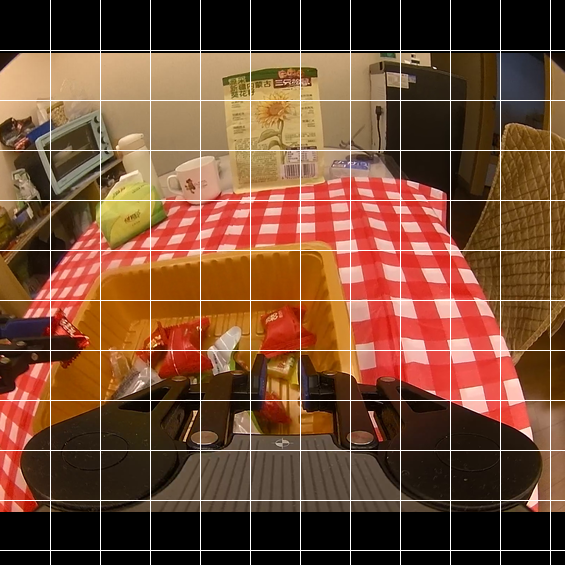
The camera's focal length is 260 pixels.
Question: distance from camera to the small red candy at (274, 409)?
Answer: Approximately 0.186 m.

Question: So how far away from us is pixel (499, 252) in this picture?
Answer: 0.585 m, roughly.

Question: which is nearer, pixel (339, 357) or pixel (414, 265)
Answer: Pixel (339, 357).

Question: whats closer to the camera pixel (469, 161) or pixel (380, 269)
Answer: pixel (380, 269)

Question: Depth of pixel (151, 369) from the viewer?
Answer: Looks like 0.223 m.

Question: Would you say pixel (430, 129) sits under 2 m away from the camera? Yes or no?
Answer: yes

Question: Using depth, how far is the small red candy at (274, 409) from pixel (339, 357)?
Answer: Just about 0.067 m.

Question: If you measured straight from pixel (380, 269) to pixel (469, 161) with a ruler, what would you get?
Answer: Straight line: 2.690 m.

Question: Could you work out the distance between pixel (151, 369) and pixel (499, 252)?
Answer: Somewhere around 0.865 m.

